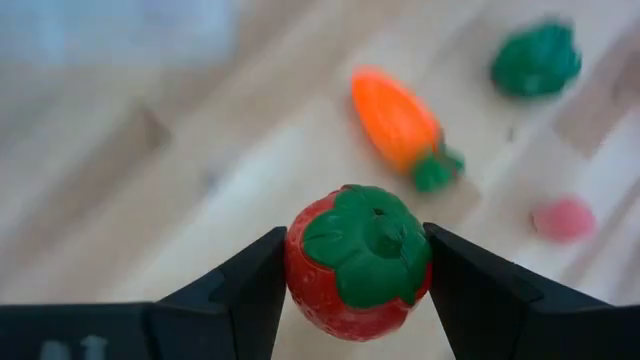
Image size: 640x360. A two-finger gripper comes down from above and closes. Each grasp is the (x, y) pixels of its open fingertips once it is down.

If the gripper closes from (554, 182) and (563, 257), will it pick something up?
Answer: Yes

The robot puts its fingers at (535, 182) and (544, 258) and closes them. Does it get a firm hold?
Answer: No

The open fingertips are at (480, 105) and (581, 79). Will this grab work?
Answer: Yes

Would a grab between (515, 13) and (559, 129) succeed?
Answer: Yes

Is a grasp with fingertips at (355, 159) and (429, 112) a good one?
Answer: Yes

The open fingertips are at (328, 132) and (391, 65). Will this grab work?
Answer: Yes

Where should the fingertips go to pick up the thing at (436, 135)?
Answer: [[375, 193], [446, 123]]

